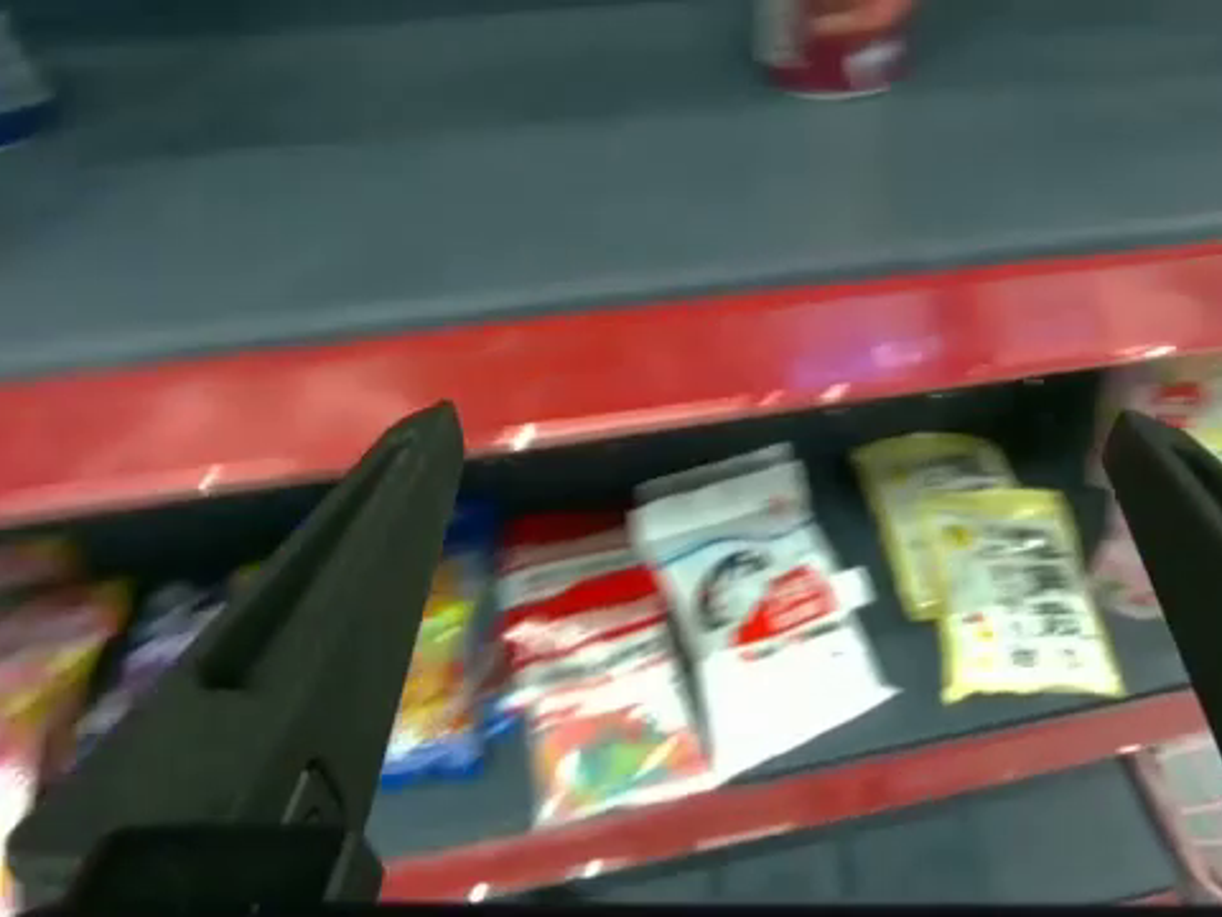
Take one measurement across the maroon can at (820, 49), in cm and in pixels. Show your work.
Real span ~ 6.9 cm
Edge pixels: (757, 49), (905, 49)
Apparent span = 905 - 757 = 148 px
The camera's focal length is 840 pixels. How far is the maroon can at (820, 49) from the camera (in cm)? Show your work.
Depth = focal length * real span / apparent span = 840 * 6.9 / 148 = 39.2 cm
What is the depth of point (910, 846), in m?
0.932
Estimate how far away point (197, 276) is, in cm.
28.8
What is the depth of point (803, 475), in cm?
77.3
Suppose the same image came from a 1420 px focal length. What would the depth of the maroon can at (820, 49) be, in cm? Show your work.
Depth = focal length * real span / apparent span = 1420 * 6.9 / 148 = 66.2 cm
